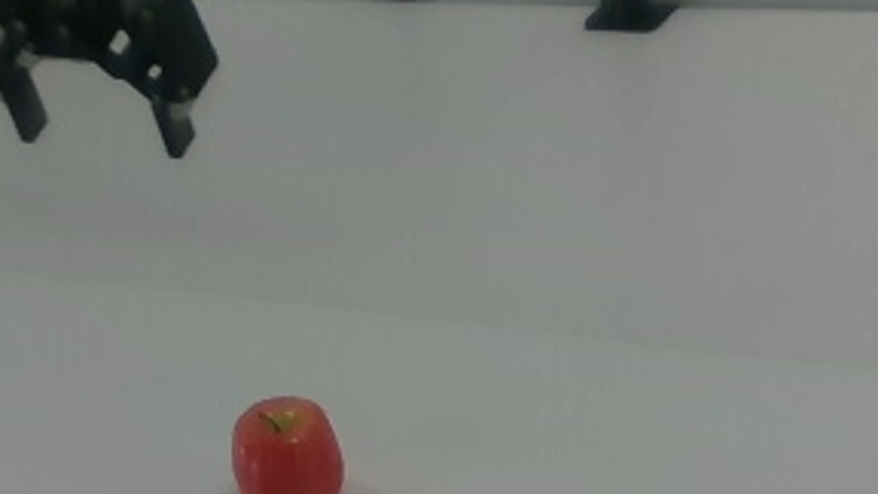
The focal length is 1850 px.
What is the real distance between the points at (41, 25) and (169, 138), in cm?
8.7
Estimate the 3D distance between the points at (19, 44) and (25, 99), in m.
0.062
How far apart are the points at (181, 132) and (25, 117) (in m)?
0.097
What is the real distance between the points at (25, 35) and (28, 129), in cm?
8.5
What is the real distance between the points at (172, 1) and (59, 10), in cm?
5.9
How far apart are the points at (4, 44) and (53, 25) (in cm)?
4.0
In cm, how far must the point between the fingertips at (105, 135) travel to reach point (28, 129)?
4.4
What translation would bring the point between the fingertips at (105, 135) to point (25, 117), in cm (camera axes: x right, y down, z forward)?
-4.3, -1.1, 0.6
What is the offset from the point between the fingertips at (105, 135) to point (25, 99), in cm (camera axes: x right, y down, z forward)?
-4.3, -2.0, 0.4
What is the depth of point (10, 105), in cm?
98.9
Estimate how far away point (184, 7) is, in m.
0.907
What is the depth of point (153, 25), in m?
0.897
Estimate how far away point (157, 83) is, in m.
0.929
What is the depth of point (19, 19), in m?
0.922
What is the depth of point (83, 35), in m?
0.914
